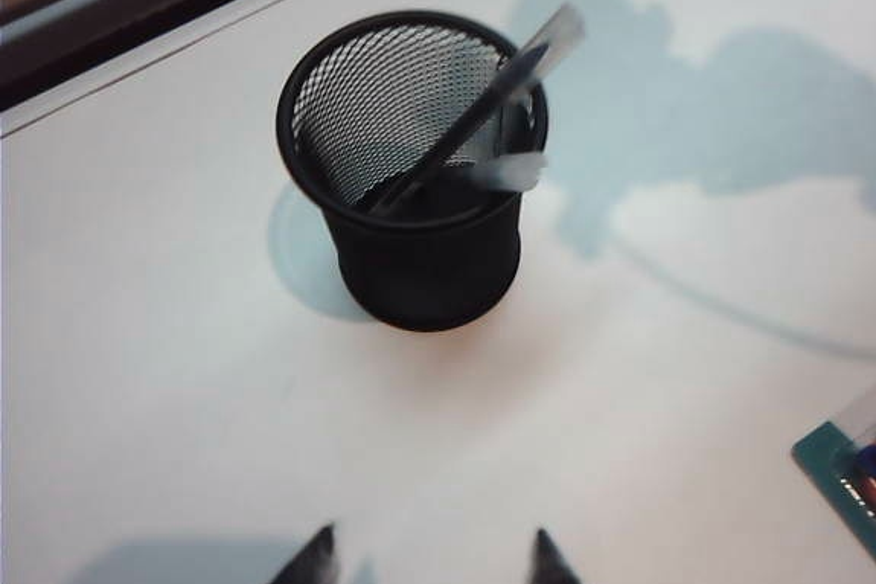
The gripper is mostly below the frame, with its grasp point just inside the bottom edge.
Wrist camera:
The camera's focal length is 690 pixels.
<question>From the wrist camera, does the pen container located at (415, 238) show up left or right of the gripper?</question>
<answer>Left.</answer>
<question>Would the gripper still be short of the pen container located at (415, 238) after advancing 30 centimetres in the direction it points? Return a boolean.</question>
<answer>False</answer>
